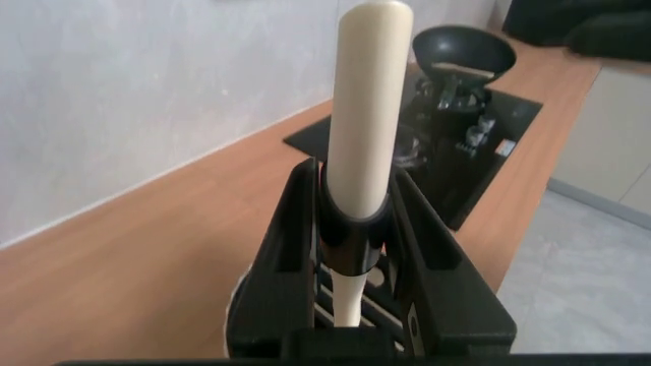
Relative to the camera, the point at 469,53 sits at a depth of 1.029 m.
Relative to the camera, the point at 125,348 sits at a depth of 0.377 m.
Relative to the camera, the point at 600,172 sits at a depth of 1.752 m.
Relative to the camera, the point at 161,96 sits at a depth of 0.593 m.
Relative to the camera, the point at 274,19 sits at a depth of 0.714 m.
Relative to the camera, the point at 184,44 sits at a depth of 0.582 m.
